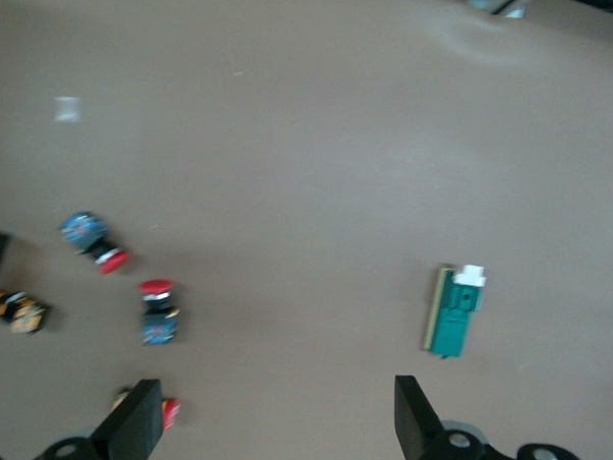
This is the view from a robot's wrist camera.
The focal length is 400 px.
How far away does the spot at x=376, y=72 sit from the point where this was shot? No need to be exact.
About 53 cm

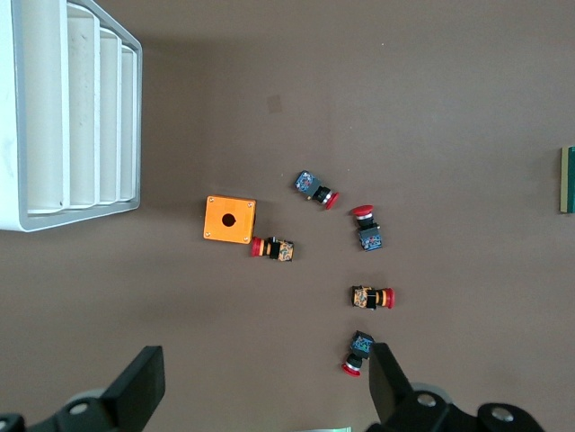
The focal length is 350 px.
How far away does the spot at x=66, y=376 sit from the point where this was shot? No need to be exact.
About 67 cm

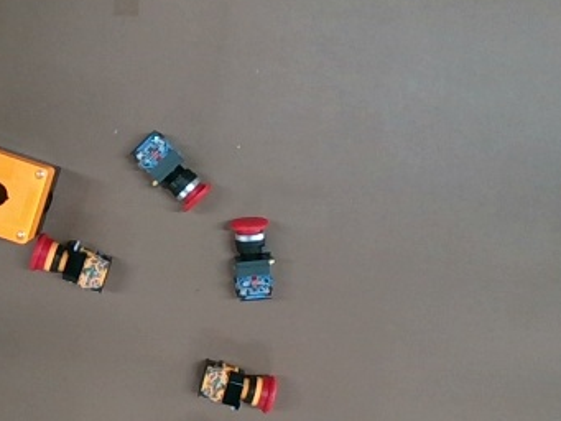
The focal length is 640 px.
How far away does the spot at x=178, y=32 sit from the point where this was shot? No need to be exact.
About 60 cm

